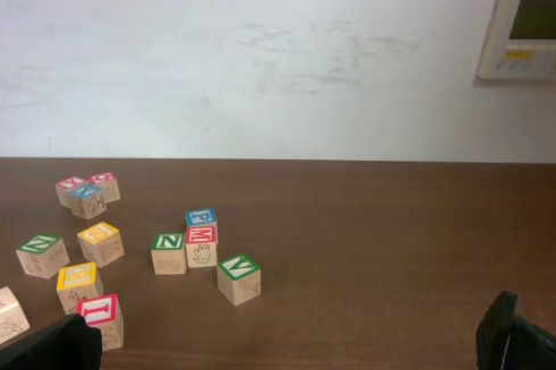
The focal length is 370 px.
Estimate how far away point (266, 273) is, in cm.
37.4
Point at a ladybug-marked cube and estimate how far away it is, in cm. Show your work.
Position in the image: (42, 254)
Opposite edges: (36, 237), (51, 276)
Span in pixels = sqrt((51 - 36)^2 + (276 - 237)^2) = 42 px
True span: about 4.1 cm
Distance from the camera = focal length * true span / span in pixels = 370 * 4.1 / 42 = 36.1 cm
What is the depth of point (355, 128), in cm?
60.6
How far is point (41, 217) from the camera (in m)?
0.456
